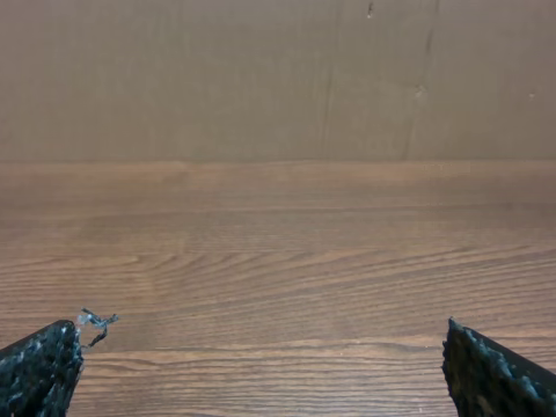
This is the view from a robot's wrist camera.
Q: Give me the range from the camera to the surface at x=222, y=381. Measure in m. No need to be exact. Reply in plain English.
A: The estimated depth of the surface at x=222, y=381 from the camera is 0.27 m.
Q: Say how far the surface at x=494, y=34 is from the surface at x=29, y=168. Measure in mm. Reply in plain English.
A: The distance of the surface at x=494, y=34 from the surface at x=29, y=168 is about 739 mm.
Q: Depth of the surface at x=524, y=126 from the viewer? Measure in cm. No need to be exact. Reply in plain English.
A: In camera coordinates, the surface at x=524, y=126 has a depth of 65 cm.
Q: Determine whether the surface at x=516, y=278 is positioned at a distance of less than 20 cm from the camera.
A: nope
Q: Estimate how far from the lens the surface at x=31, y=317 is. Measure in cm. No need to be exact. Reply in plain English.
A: Looking through the camera, the surface at x=31, y=317 is about 31 cm away.
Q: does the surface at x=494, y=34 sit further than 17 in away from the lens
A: yep
